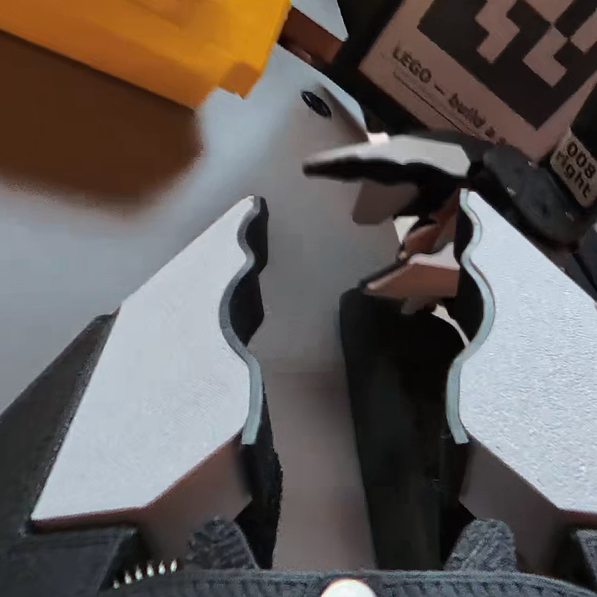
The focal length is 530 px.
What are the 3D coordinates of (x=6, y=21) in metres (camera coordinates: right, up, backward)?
(-0.148, 0.145, -0.283)

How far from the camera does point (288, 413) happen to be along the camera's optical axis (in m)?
0.25

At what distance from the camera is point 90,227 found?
9.83 inches

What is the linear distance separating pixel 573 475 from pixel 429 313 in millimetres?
283

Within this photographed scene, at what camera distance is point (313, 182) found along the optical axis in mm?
391

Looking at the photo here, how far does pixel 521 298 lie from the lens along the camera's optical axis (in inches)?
3.59

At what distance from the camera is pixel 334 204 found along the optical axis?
38.9 cm

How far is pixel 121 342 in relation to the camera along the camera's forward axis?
0.09 meters

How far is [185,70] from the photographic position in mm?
321

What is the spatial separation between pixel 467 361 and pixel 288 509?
0.16m

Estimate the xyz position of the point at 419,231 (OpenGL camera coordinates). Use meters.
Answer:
(0.073, 0.040, -0.300)

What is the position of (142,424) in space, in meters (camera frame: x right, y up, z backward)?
(-0.021, -0.017, -0.079)

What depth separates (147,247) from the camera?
0.858 ft

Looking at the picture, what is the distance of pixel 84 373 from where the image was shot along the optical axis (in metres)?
0.09
